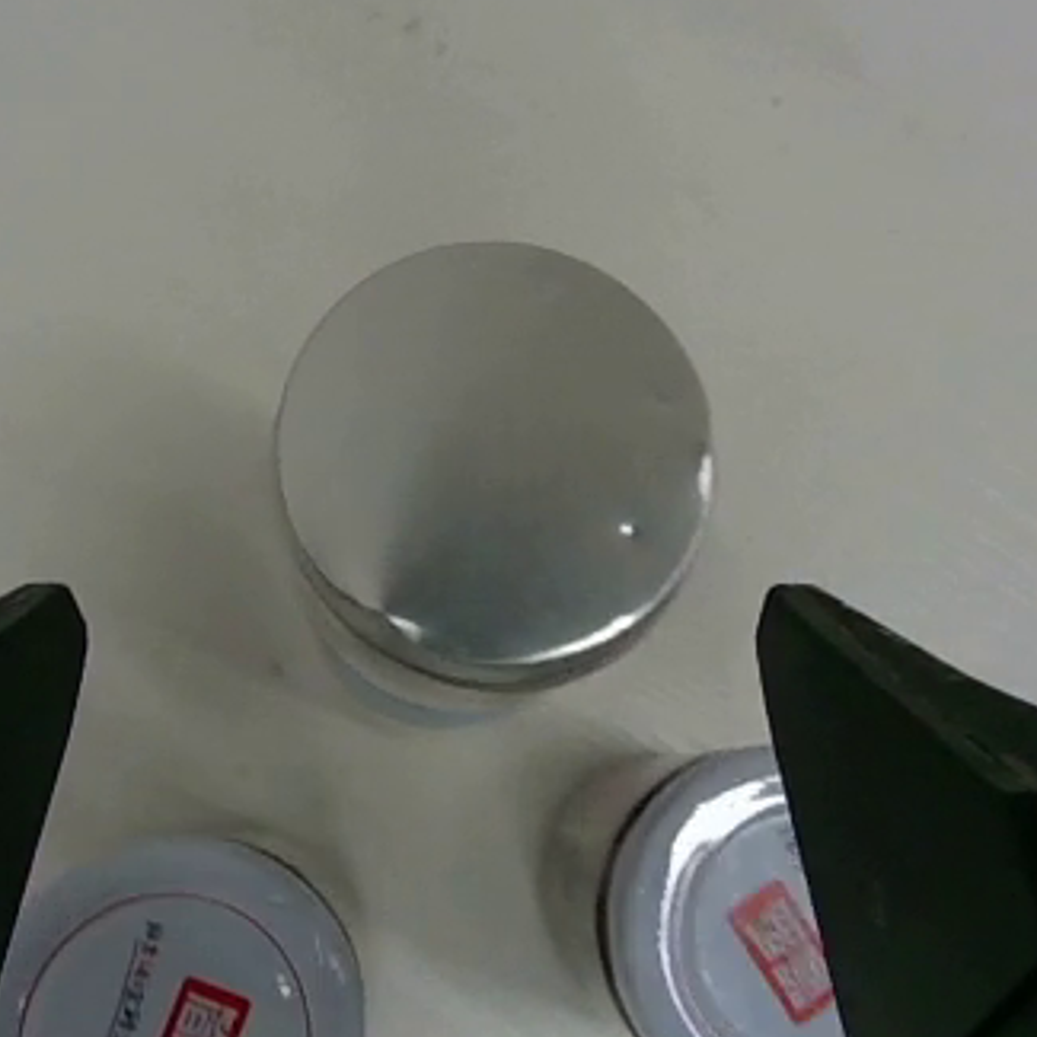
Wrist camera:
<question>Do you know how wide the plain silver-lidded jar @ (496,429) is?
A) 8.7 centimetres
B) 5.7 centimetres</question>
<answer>B) 5.7 centimetres</answer>
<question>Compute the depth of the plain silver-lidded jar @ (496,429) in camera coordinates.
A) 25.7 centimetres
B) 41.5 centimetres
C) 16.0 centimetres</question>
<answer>C) 16.0 centimetres</answer>
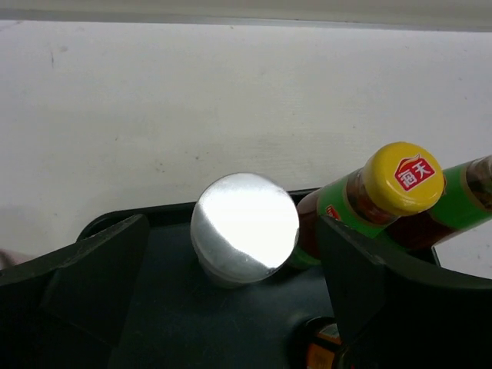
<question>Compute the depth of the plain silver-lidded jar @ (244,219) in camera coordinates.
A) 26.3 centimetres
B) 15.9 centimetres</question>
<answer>B) 15.9 centimetres</answer>
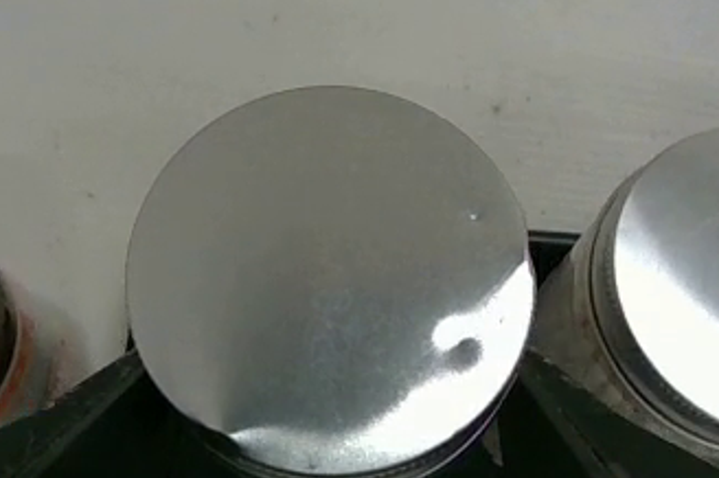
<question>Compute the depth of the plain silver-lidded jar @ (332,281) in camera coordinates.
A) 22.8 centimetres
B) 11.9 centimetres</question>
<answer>B) 11.9 centimetres</answer>
